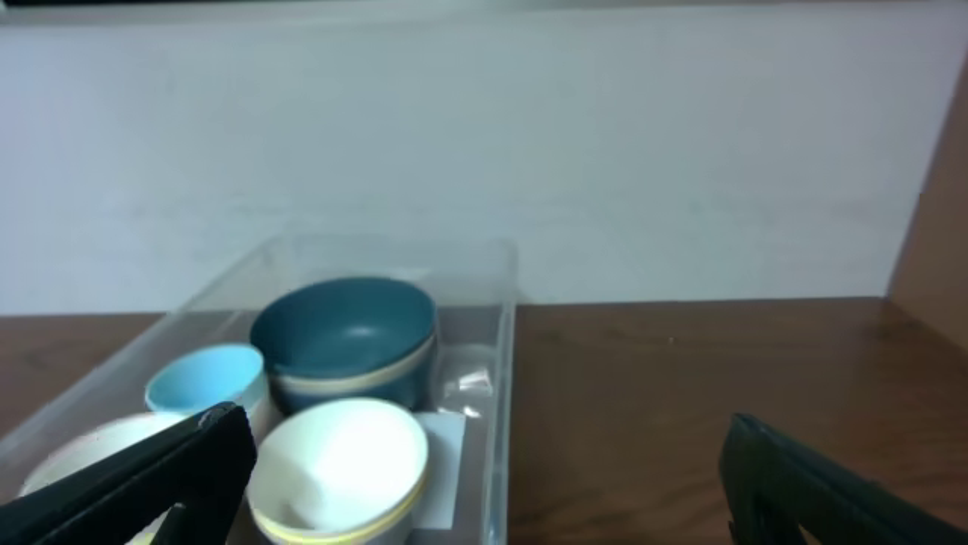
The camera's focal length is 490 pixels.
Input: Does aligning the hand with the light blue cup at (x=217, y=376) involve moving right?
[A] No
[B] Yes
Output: [A]
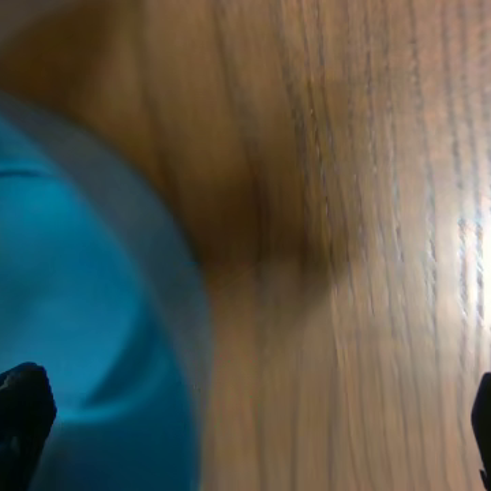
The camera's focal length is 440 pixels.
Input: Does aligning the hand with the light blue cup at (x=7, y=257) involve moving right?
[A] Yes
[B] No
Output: [B]
